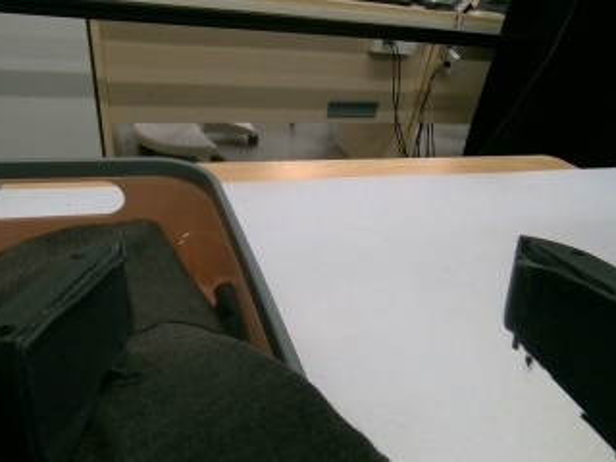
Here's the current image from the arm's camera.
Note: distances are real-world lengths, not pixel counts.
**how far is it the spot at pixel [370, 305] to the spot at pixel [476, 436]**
Close to 10.5 centimetres.

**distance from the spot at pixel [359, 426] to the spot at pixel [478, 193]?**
Approximately 35.6 centimetres.

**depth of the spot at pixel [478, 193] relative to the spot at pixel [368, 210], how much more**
7.4 centimetres.

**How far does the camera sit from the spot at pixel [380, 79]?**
Somewhere near 159.2 centimetres.

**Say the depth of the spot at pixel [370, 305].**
Around 30.4 centimetres.

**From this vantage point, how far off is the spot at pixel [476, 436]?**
It's roughly 22.7 centimetres from the lens.

